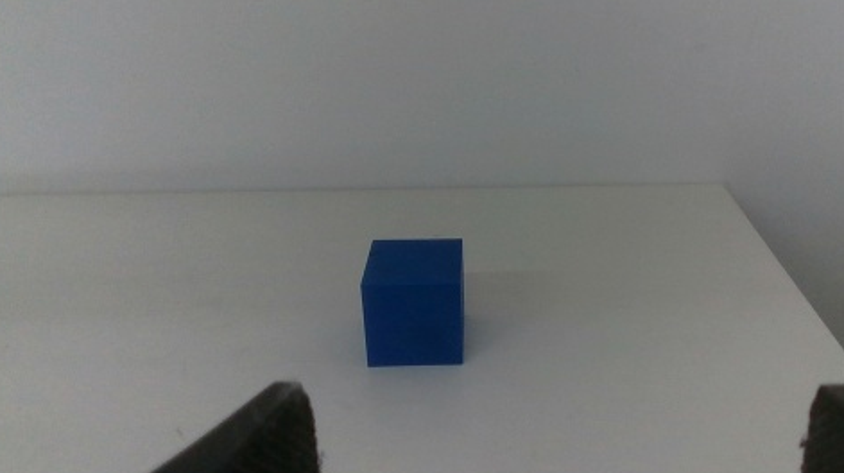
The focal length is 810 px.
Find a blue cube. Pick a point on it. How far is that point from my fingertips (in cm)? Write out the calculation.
Where the fingertips would meet: pixel (559, 443), depth ≈ 11.9 cm
Blue cube: pixel (413, 301), depth ≈ 40.7 cm
Forward = object depth - fingertip depth = 40.7 - 11.9 = 28.8 cm
Right of the fingertips ≈ -5.6 cm
Down from the fingertips ≈ 0.7 cm
Straight-line distance = √(forward² + right² + down²) = √(28.8² + (-5.6)² + 0.7²) = 29.3 cm
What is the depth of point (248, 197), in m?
0.640
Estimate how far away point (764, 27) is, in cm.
61.8
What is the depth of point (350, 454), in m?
0.365
